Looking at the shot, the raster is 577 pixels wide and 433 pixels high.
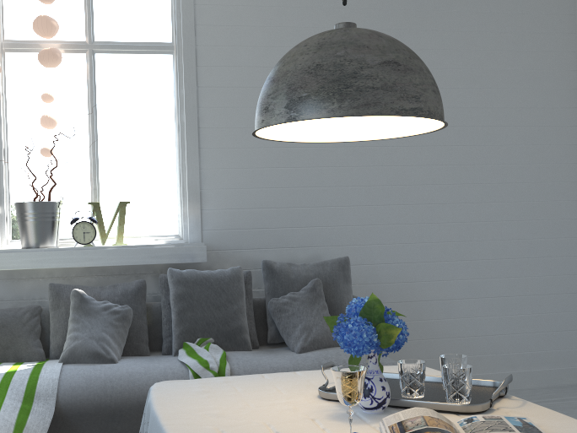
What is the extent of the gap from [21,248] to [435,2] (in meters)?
3.58

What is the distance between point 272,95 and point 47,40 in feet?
11.7

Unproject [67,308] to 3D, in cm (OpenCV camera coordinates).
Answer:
(-141, 59, 470)

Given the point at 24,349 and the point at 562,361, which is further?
the point at 562,361

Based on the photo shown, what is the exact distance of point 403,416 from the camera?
2.09 meters

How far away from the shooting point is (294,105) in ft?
6.92

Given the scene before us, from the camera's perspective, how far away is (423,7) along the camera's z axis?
5823 mm

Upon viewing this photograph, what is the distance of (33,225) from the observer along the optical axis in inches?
192

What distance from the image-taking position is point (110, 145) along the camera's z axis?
5.33m

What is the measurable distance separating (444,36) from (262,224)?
2029mm

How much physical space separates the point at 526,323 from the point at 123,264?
3.19 meters

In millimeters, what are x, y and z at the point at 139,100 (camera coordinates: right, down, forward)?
(-1074, -839, 5385)

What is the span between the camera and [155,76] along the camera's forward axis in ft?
17.8

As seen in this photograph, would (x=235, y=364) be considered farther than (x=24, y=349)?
No

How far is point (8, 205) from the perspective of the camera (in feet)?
16.9

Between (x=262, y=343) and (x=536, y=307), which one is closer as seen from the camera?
(x=262, y=343)

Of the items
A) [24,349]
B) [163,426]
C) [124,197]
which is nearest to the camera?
[163,426]

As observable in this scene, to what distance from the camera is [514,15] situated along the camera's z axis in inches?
236

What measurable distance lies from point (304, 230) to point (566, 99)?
2.39 meters

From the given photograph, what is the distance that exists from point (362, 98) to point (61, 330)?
3228 millimetres

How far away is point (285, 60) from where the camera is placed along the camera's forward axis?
2.22 metres

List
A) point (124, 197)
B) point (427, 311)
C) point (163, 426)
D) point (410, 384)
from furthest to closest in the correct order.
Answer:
1. point (427, 311)
2. point (124, 197)
3. point (410, 384)
4. point (163, 426)

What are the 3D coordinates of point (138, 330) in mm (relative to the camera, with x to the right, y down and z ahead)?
(-961, 731, 4747)
